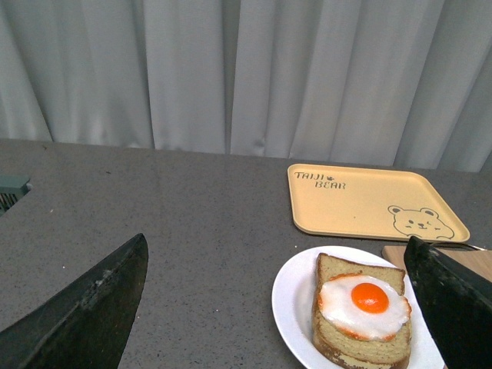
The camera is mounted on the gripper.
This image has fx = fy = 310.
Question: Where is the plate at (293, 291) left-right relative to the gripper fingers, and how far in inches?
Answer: 2.0 inches right

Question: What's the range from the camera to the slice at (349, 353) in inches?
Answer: approx. 12.0 inches

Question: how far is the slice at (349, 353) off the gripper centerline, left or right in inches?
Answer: 3.7 inches right

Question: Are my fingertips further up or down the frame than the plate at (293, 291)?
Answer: up

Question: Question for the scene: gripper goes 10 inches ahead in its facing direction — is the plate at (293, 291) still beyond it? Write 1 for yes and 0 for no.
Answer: 0

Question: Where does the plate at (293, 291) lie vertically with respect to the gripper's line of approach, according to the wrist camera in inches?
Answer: 9.5 inches down

